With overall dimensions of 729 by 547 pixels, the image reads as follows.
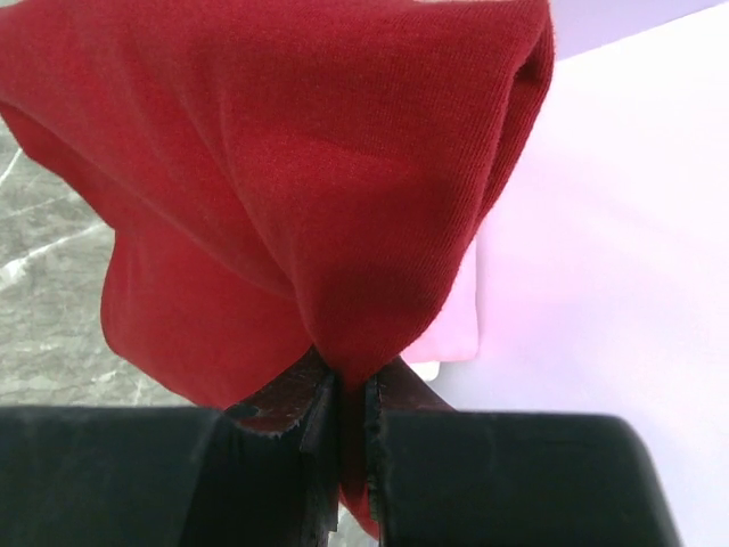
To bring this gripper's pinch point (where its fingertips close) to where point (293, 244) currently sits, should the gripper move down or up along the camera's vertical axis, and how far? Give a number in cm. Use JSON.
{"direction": "up", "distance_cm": 2.4}

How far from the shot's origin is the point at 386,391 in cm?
8.5

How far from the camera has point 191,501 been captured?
0.030m

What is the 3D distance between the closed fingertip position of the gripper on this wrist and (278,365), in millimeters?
38

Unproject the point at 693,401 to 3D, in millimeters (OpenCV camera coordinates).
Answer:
(237, 97, 329)

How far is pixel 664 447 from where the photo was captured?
339 mm

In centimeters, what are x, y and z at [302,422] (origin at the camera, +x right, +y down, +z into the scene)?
(-1.1, 2.2, 6.6)

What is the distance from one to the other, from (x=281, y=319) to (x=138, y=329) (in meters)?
0.076

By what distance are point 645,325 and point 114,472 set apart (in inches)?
16.05

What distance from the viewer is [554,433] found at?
3.2 cm

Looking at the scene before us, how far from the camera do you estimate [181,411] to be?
0.111 ft

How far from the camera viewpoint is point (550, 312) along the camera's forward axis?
0.427 metres

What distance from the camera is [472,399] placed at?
19.08 inches

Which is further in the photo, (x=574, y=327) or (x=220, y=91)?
(x=574, y=327)

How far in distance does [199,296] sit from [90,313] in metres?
0.235

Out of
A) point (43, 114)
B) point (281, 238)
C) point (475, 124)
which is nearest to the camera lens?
point (475, 124)

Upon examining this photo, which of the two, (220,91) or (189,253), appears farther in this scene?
(189,253)

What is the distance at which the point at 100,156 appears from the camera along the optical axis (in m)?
0.152

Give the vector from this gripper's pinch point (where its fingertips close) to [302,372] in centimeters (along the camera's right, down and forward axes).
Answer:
(-1.0, 0.3, -5.3)

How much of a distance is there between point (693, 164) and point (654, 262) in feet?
0.266

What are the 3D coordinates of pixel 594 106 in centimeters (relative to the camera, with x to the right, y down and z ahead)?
(20.7, -15.5, 41.8)

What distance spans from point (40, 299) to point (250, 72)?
328 millimetres

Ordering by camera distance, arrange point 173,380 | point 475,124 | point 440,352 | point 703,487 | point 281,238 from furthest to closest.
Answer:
point 440,352 → point 703,487 → point 173,380 → point 281,238 → point 475,124

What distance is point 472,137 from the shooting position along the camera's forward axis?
8.0cm

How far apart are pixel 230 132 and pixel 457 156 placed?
5.3cm

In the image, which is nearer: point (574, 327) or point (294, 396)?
point (294, 396)

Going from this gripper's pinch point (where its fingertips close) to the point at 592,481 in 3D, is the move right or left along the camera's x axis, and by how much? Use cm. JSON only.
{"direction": "right", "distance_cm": 2.0}
